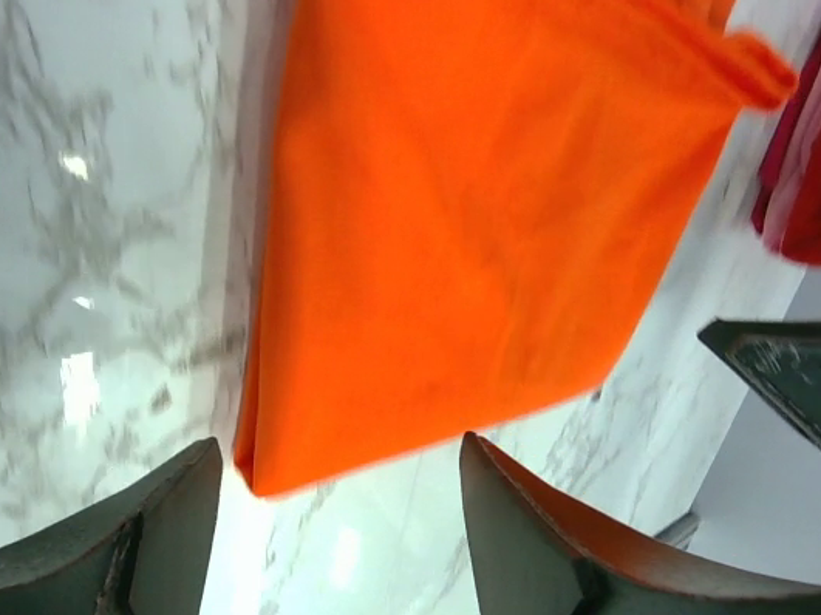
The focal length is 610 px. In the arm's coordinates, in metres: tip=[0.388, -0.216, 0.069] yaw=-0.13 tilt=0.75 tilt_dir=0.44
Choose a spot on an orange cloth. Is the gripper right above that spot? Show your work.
Orange cloth: pixel (495, 166)
Where the gripper would land: (221, 360)
Error right in the image: about 0.098 m
Error up in the image: about 0.050 m
Image right, in the arm's axes = (cos(yaw), sin(yaw)) = (cos(-0.13), sin(-0.13)) = (0.992, -0.130)
Image up, in the arm's axes = (-sin(yaw), cos(yaw)) = (0.130, 0.992)
Move = error right * image right + error up * image up = 0.098 * (0.992, -0.130) + 0.050 * (0.130, 0.992) = (0.104, 0.037) m
Target = tip + move = (0.388, -0.216) + (0.104, 0.037) = (0.492, -0.179) m
Length of the move = sqrt(0.104^2 + 0.037^2) = 0.110 m
Lined up (within 0.02 m)? 0.110 >= 0.02, so no
